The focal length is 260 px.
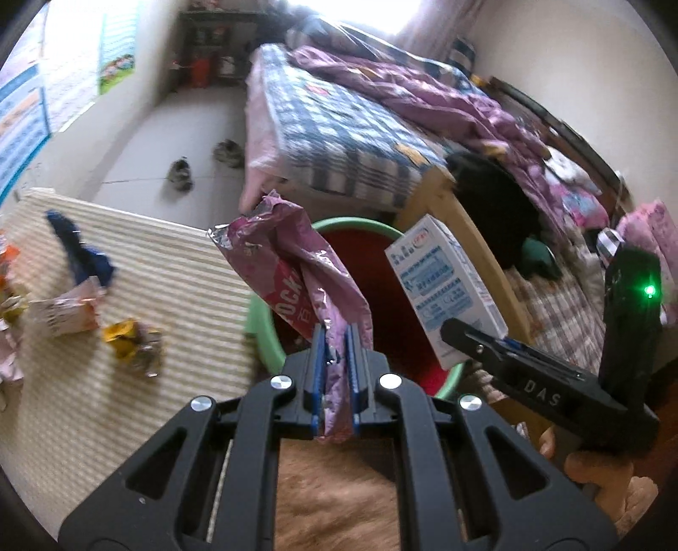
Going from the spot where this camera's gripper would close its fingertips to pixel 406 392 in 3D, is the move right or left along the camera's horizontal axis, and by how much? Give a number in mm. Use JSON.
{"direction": "right", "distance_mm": 22}

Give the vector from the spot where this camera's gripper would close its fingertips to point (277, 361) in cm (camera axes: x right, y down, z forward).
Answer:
(-5.0, 4.5, 7.3)

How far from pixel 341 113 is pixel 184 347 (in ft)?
1.890

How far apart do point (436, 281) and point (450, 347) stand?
0.165ft

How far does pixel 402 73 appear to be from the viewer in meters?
1.088

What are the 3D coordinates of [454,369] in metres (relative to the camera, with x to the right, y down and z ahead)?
(0.129, 0.115, 0.254)

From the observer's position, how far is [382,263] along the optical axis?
14.26 inches

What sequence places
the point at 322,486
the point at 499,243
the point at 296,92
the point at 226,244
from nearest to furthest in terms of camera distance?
the point at 226,244
the point at 322,486
the point at 499,243
the point at 296,92

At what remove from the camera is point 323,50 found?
99.9 cm

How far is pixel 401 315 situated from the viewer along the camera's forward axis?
1.246 ft

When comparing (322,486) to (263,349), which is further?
(263,349)

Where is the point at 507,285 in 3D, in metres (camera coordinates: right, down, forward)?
(0.226, 0.026, 0.293)

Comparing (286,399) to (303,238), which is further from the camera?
(303,238)

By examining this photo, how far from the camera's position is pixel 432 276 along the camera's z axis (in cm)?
18.7

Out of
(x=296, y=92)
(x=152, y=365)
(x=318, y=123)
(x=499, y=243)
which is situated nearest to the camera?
(x=152, y=365)

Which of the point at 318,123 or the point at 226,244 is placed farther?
the point at 318,123

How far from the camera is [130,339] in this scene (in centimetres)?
16.6

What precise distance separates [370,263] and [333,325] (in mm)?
246

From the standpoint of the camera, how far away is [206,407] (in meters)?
0.064

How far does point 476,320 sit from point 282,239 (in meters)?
0.137

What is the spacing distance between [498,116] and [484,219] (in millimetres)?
896

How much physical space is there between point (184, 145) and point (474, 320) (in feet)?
4.725

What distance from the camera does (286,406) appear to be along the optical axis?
0.237 ft

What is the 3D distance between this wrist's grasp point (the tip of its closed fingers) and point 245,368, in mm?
135

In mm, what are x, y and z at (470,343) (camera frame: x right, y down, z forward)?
(85, 49, 145)

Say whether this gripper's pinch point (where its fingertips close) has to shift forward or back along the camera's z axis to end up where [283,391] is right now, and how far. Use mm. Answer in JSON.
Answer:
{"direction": "back", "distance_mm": 56}

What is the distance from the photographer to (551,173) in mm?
1201
